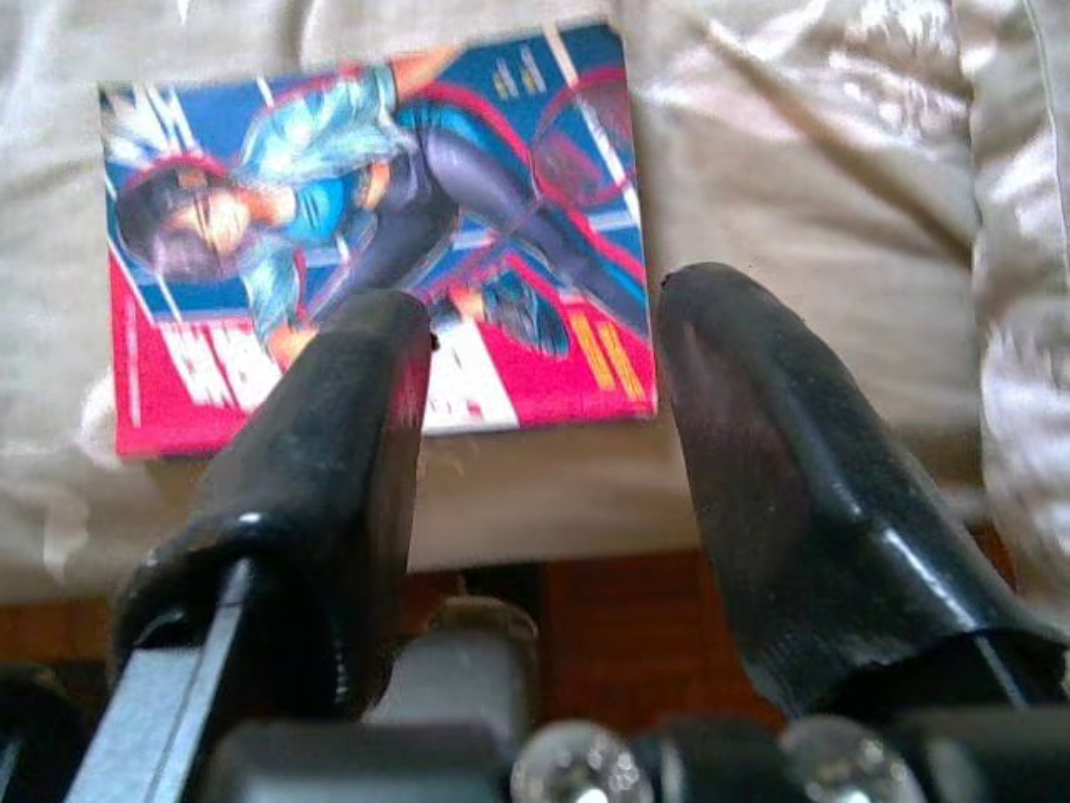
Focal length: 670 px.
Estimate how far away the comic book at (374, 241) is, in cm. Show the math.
Actual span ≈ 20.8 cm
Edge pixels: (110, 264), (640, 218)
Apparent span = sqrt((640 - 110)^2 + (264 - 218)^2) = 532 px
Distance = focal length * actual span / apparent span = 670 * 20.8 / 532 = 26.2 cm
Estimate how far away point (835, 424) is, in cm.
6.1
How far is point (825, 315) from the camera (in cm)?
25.4
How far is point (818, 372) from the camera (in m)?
0.066
